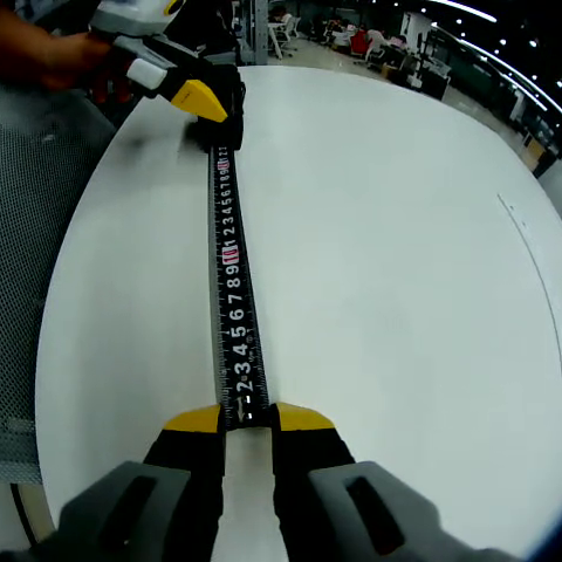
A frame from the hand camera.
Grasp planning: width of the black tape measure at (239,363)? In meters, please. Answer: approx. 0.023 m
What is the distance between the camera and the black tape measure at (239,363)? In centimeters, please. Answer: approx. 12.5 cm
